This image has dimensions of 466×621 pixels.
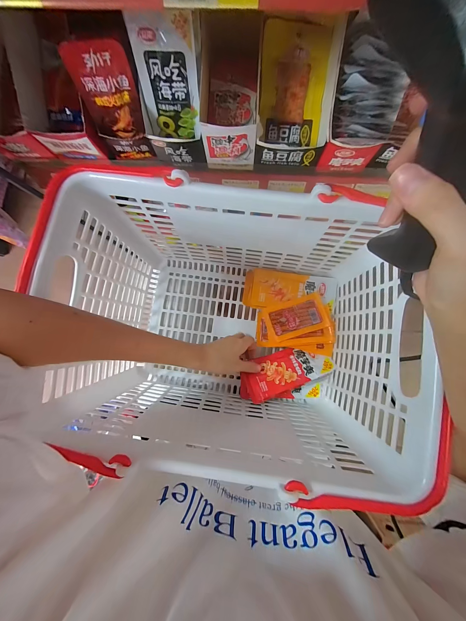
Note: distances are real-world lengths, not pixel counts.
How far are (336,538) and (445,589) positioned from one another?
7.8 centimetres

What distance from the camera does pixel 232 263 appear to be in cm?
44.6

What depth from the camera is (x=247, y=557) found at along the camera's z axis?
0.21m

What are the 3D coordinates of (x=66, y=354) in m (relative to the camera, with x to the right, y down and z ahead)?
(-0.167, 0.044, 0.229)

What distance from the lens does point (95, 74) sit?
0.27 meters

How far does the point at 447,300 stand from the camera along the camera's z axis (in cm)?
15.1

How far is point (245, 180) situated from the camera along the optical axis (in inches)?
14.72

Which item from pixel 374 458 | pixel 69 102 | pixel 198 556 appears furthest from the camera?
pixel 69 102

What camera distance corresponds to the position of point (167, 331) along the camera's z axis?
0.46 metres

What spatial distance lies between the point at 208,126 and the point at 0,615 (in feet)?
1.41

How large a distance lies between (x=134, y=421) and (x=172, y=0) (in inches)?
15.03

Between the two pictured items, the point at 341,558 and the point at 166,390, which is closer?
the point at 341,558

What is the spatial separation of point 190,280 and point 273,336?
19.9 centimetres

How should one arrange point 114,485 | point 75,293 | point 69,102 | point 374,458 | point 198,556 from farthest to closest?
point 69,102 → point 75,293 → point 374,458 → point 114,485 → point 198,556

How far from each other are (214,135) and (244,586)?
1.510 feet

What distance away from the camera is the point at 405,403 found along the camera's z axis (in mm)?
253

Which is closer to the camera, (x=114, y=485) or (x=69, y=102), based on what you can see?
(x=114, y=485)

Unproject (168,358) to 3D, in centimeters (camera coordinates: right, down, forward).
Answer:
(-8.7, 6.4, 30.5)

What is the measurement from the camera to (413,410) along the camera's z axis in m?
0.24

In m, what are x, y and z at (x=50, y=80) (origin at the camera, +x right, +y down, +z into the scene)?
(-0.251, -0.317, 0.315)

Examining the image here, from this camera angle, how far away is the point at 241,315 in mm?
457

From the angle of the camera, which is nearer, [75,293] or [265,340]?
[75,293]

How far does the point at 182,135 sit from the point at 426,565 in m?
0.54
